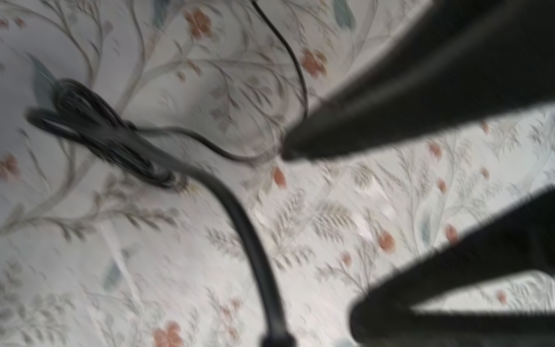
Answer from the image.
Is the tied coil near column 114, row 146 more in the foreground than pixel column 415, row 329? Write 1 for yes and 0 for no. 0
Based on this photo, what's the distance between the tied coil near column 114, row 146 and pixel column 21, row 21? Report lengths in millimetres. Approximately 70 mm.
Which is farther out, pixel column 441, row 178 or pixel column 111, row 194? The more distant is pixel column 441, row 178.
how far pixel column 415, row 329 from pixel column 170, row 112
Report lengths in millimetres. Best guess: 170 mm.
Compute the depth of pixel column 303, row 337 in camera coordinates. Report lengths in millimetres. I'd estimate 233 mm.
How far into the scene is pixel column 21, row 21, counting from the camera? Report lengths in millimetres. About 216 mm from the camera.
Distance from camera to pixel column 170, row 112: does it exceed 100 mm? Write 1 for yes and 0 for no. 1
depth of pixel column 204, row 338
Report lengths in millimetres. The depth is 210 mm.
